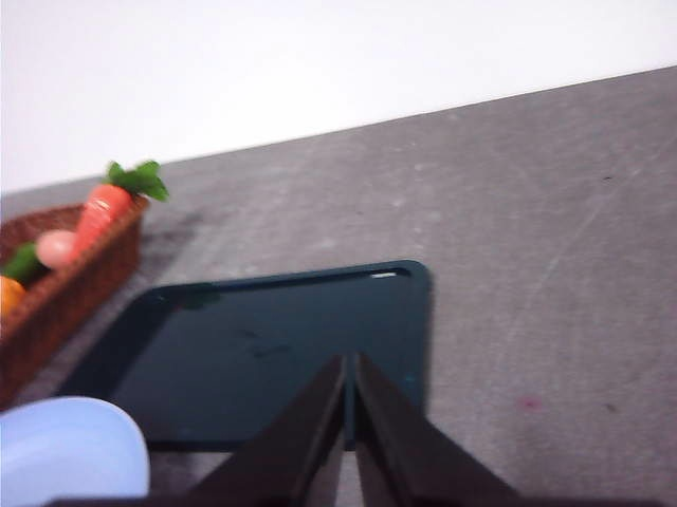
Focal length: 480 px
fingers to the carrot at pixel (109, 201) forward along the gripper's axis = 34.9 cm
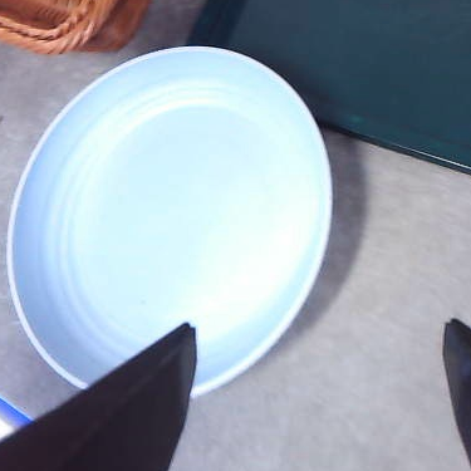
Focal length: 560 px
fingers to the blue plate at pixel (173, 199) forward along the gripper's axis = 21.3 cm
